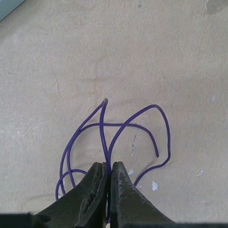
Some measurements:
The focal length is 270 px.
**Can you tell how far pixel (98, 100) is from the camera in inches? Roughly is fine. Tell me briefly.**
From the viewpoint of this photo, pixel (98, 100) is 8 inches away.

**Tell me the distance from the viewpoint to pixel (225, 59). [inches] Roughly is fine. Tell me briefly.**
The z-distance from the camera to pixel (225, 59) is 8 inches.

**Pixel (204, 158) is how far from the camera in inches? Roughly is fine. Tell me briefly.**
The depth of pixel (204, 158) is 8 inches.

**Find the distance between pixel (32, 176) and the camera. [inches] Roughly is fine. Tell me briefly.**
Pixel (32, 176) is at a depth of 8 inches.

**How much is the distance from pixel (189, 151) to pixel (160, 156) in inches? Roughly is fine. Tell me briefly.**
The distance separating pixel (189, 151) and pixel (160, 156) is roughly 1 inch.

**What's the distance to pixel (189, 151) from the camera position in inches? Roughly is fine. Tell me briefly.**
Looking through the camera, pixel (189, 151) is about 8 inches away.

**Is pixel (80, 106) out past 12 inches from the camera? Answer yes or no.**
No

**Now find how far pixel (80, 106) is from pixel (204, 158). [inches] Roughly is fine. Tell me briefly.**
As the crow flies, pixel (204, 158) to pixel (80, 106) is 4 inches.

